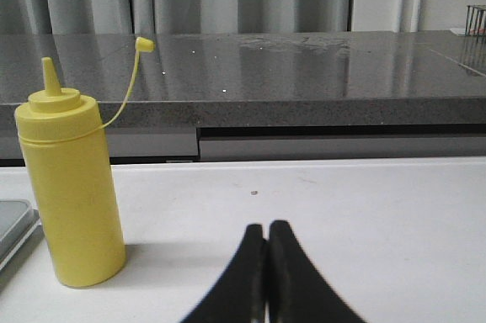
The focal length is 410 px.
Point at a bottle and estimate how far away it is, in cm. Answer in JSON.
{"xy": [62, 141], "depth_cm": 31.6}
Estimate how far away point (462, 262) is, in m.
0.401
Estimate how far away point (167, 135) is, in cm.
60.0
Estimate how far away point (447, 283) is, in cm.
37.5
